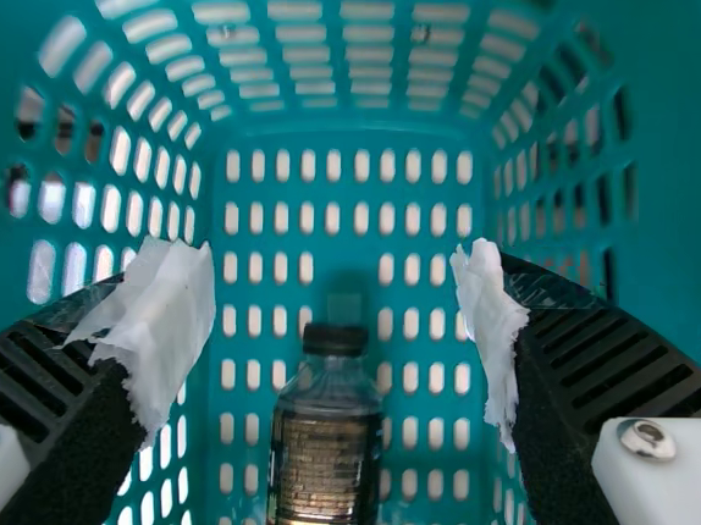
camera to point (67, 94) distance pls
No need to be exact. Reply in plain English.
Roughly 21 centimeters.
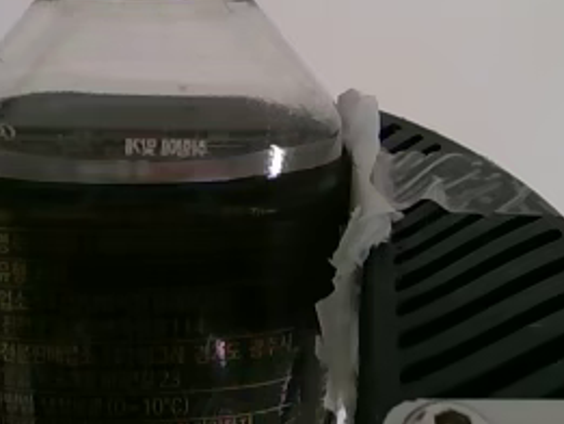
camera to point (305, 24) distance pls
No need to be exact. Reply in plain English.
Roughly 64 centimeters.
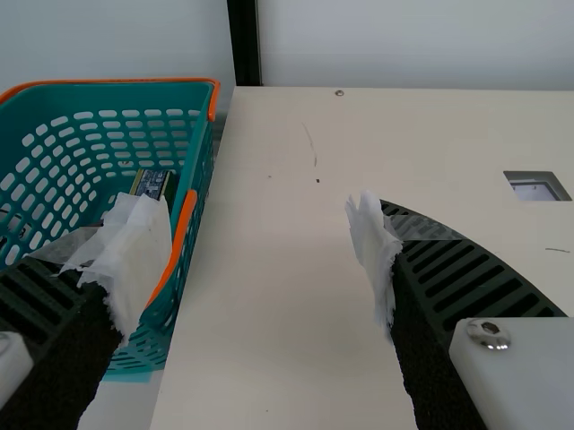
camera to the slotted teal basket at (134, 84) distance pls
No need to be exact. Reply in plain English.
Roughly 50 centimeters.
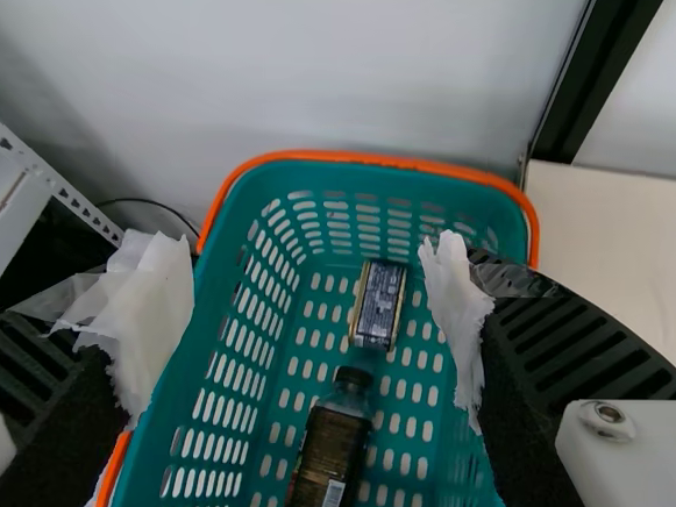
camera to the can at (379, 305) distance pls
No need to be exact. Reply in plain English.
Roughly 50 centimeters.
